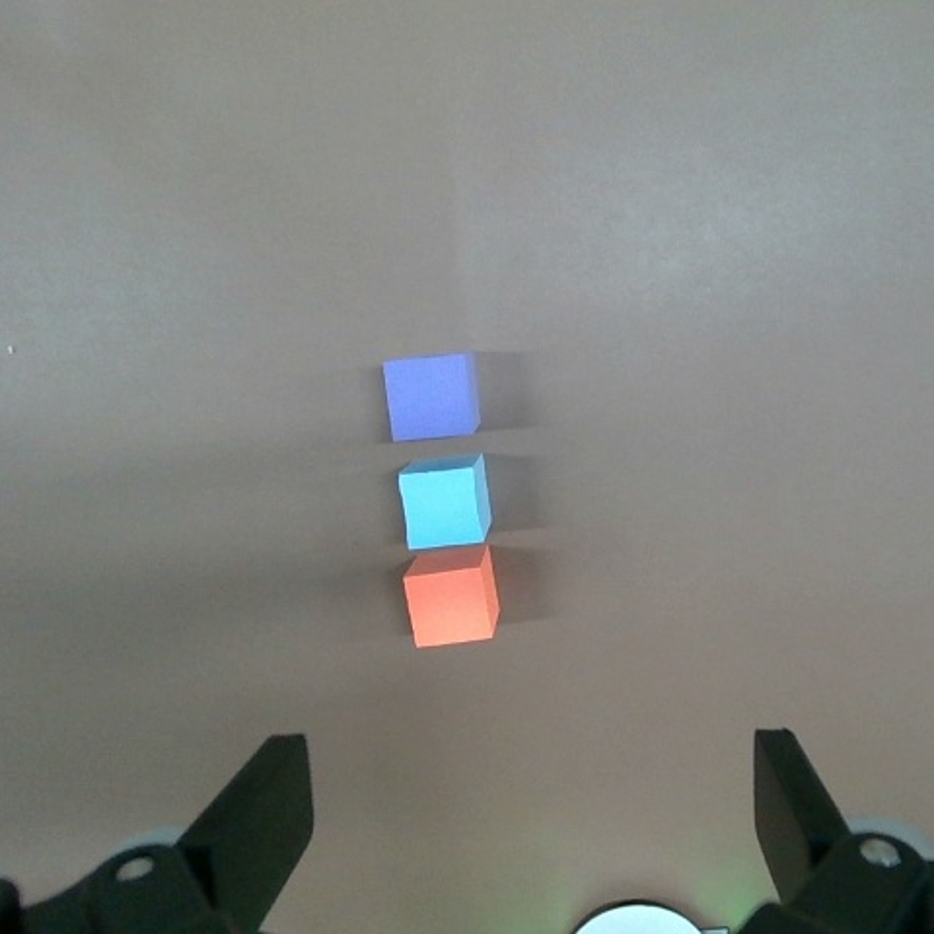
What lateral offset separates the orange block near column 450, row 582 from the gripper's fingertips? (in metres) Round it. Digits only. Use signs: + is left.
0.09
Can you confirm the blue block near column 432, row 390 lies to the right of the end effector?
Nope.
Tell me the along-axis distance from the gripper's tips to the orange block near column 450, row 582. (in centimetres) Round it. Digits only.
42
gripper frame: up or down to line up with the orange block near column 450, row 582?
down
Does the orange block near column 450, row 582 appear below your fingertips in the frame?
Nope.
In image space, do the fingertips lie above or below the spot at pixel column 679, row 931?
Above.
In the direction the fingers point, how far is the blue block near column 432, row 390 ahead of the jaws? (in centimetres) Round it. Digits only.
40
